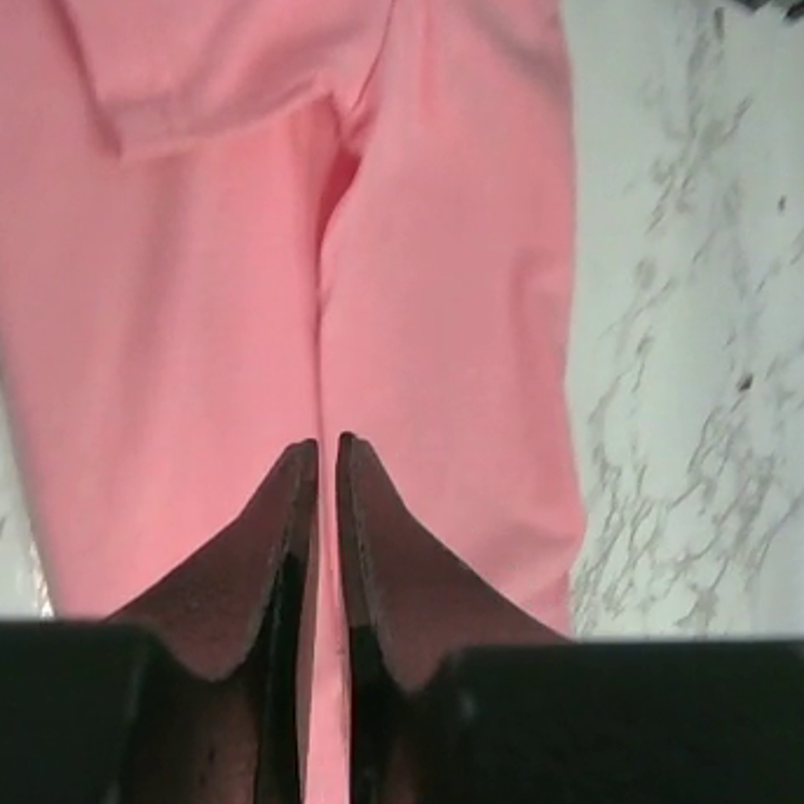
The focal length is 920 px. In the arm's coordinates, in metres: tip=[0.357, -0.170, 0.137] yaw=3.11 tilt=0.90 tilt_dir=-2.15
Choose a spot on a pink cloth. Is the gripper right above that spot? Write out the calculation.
Pink cloth: at (244, 45)
Where the gripper would land: (83, 362)
Error right in the picture ≈ 0.049 m
Error up in the picture ≈ 0.087 m
Picture right, in the arm's axes = (cos(yaw), sin(yaw)) = (cos(3.11), sin(3.11)) = (-1.000, 0.032)
Picture up, in the arm's axes = (-sin(yaw), cos(yaw)) = (-0.032, -1.000)
Move = error right × picture right + error up × picture up = 0.049 × (-1.000, 0.032) + 0.087 × (-0.032, -1.000) = (-0.052, -0.085) m
Target = tip + move = (0.357, -0.170) + (-0.052, -0.085) = (0.305, -0.255) m
Distance to move = √((-0.052)² + (-0.085)²) = 0.100 m
Lined up (within 0.02 m)? 0.100 ≥ 0.02, so no
